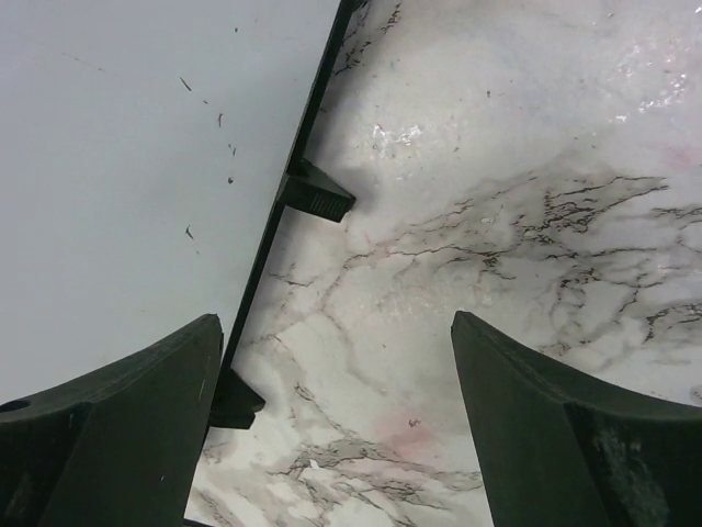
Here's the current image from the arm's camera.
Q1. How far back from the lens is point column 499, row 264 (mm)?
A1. 183 mm

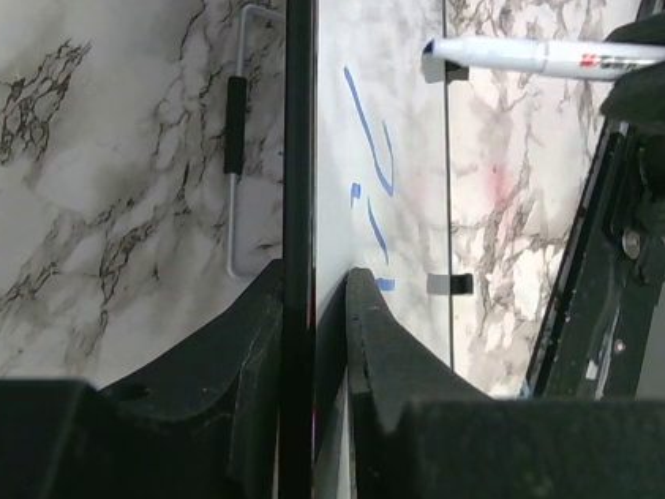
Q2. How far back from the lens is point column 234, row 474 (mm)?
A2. 74 mm

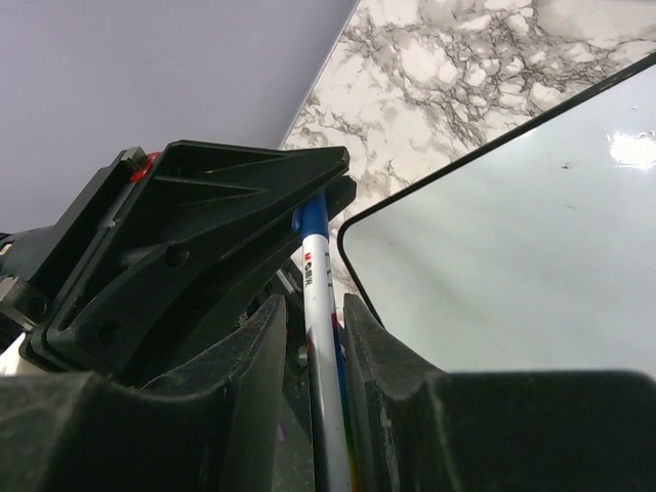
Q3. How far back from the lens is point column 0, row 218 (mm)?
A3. 620 mm

